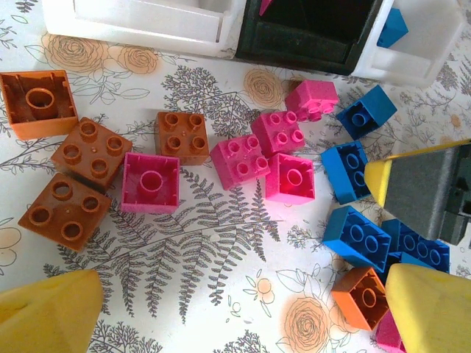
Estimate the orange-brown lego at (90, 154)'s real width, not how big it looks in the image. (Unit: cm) about 3.3 centimeters
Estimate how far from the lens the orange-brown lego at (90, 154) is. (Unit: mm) about 162 millimeters
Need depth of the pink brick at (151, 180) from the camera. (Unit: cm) about 17.1 centimeters
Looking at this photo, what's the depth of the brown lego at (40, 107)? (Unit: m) about 0.164 meters
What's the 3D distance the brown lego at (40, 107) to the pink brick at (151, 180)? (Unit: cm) about 7.6 centimeters
